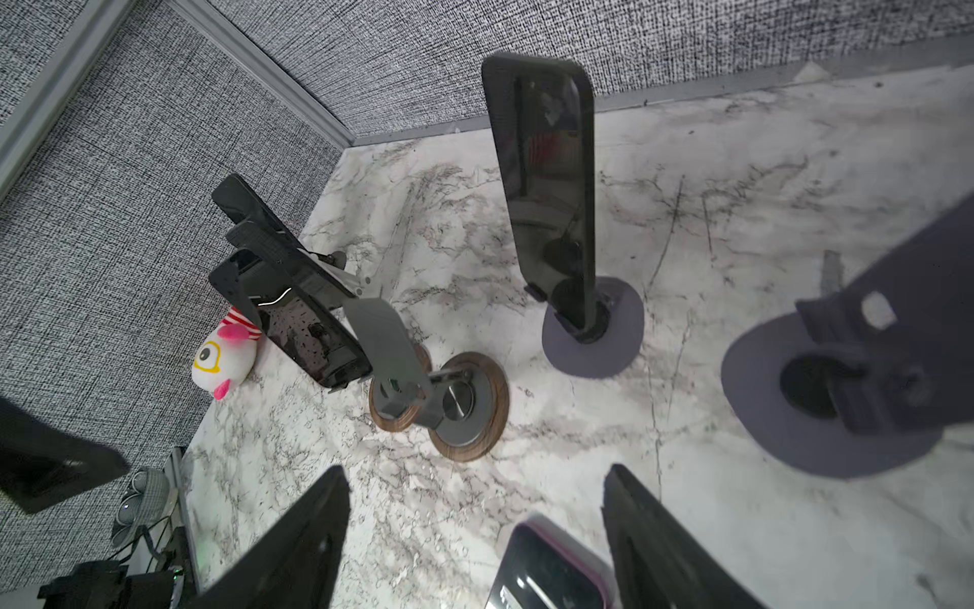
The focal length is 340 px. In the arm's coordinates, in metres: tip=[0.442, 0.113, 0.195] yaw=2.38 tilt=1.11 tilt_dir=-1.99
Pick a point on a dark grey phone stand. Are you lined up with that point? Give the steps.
Dark grey phone stand: at (454, 400)
Spot straight below the gripper: (623, 498)
Gap right in the image ≈ -0.129 m
Gap up in the image ≈ 0.076 m
Image right, in the arm's axes = (cos(yaw), sin(yaw)) = (cos(2.38), sin(2.38)) = (-0.724, 0.690)
Image up, in the arm's axes = (-sin(yaw), cos(yaw)) = (-0.690, -0.724)
Move = gap right × image right + gap up × image up = -0.129 × (-0.724, 0.690) + 0.076 × (-0.690, -0.724) = (0.041, -0.144) m
Target = tip + move = (0.442, 0.113) + (0.041, -0.144) = (0.483, -0.031) m
Distance to move = √(0.041² + (-0.144)²) = 0.150 m
Lined up (within 0.02 m)? 0.150 ≥ 0.02, so no
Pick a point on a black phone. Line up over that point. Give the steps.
Black phone: at (535, 92)
Spot straight below the gripper: (623, 498)
Gap right in the image ≈ 0.038 m (measured parallel to the ground, though from here the point appears left of the landing spot)
Gap up in the image ≈ 0.134 m
Image right, in the arm's axes = (cos(yaw), sin(yaw)) = (cos(2.38), sin(2.38)) = (-0.724, 0.690)
Image up, in the arm's axes = (-sin(yaw), cos(yaw)) = (-0.690, -0.724)
Move = gap right × image right + gap up × image up = 0.038 × (-0.724, 0.690) + 0.134 × (-0.690, -0.724) = (-0.120, -0.071) m
Target = tip + move = (0.442, 0.113) + (-0.120, -0.071) = (0.322, 0.042) m
Distance to move = √((-0.120)² + (-0.071)²) = 0.139 m
Already lined up (within 0.02 m)? 0.139 ≥ 0.02, so no
